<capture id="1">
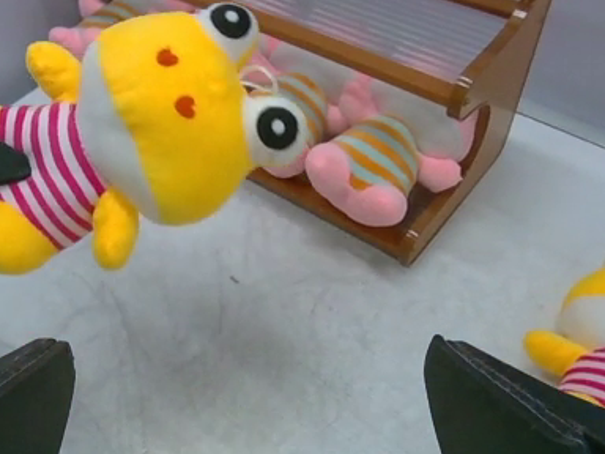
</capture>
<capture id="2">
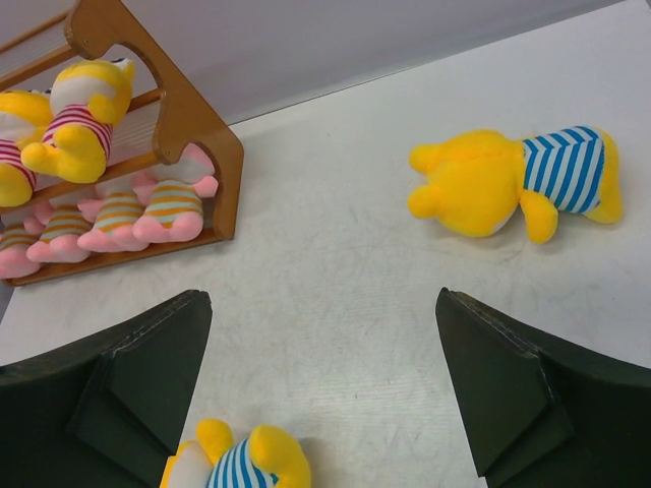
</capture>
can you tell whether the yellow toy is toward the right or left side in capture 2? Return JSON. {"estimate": "right"}
